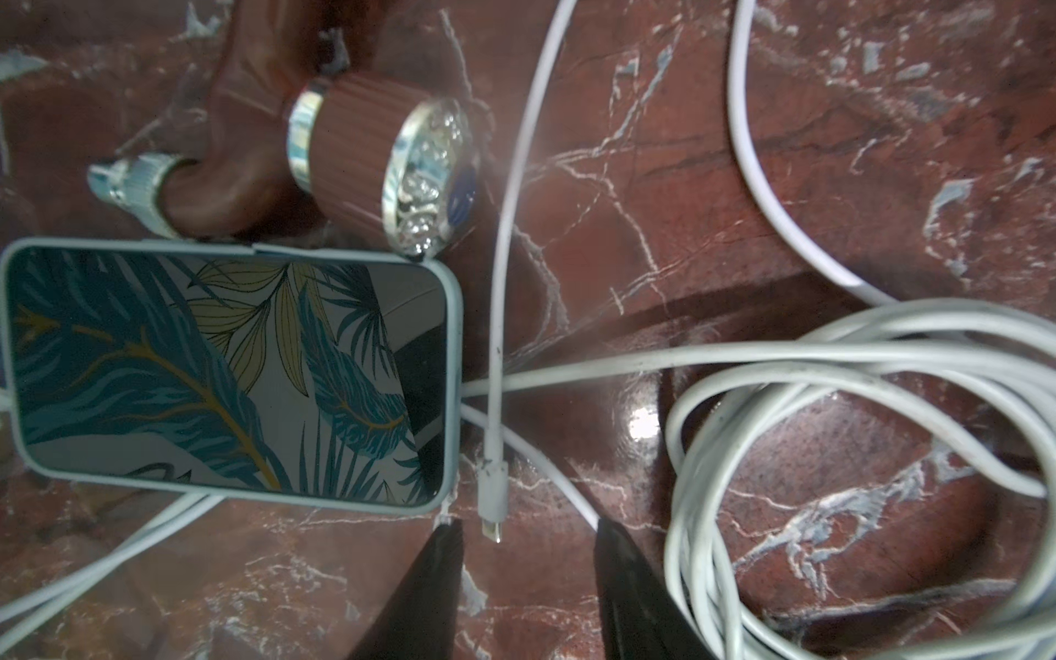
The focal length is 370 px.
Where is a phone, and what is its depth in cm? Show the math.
Pixel: (258, 372)
Endpoints: (219, 493), (236, 245)
Size in the image = √((236 − 219)² + (493 − 245)²) = 249 px
Real size ≈ 7.3 cm
Distance = focal length × real size / size in the image = 370 × 7.3 / 249 = 10.8 cm
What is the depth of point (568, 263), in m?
0.12
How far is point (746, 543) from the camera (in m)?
0.13
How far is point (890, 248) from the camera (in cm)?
10.8
